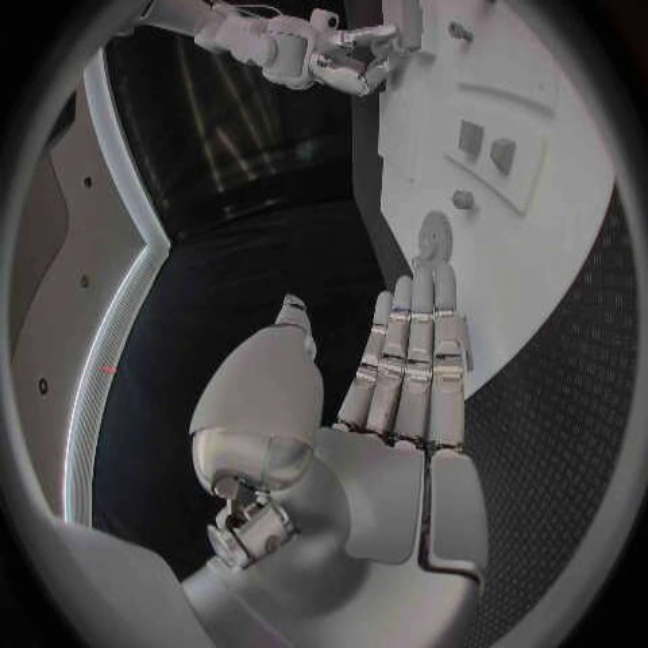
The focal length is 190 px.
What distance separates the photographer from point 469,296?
0.159 m

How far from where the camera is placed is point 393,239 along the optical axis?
0.327m

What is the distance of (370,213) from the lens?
43.4 centimetres

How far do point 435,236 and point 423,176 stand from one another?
73 millimetres

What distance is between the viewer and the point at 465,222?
5.69 inches

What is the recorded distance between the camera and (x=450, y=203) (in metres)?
0.159

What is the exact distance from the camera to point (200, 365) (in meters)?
0.684

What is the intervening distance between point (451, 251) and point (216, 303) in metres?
1.016

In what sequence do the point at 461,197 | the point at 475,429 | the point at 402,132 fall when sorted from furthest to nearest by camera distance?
the point at 402,132
the point at 475,429
the point at 461,197

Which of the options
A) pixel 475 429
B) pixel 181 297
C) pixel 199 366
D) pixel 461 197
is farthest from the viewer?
pixel 181 297

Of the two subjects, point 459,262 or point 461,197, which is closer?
point 461,197

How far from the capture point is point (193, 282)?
1.020m

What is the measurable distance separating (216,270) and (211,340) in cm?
48.7

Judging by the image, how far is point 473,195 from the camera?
124mm

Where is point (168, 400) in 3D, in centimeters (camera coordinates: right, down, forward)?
(-68.9, 26.6, 59.8)

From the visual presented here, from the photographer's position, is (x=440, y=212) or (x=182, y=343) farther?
(x=182, y=343)

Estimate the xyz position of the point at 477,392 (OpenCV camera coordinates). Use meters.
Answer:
(0.166, 0.060, 0.157)

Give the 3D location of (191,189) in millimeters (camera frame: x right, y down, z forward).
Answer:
(-1189, -944, 1191)

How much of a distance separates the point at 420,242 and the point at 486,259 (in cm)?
10.0

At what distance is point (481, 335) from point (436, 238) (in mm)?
100

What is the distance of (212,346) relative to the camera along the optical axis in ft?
2.408

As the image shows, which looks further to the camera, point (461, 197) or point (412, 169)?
point (412, 169)

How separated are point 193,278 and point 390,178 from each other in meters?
1.272
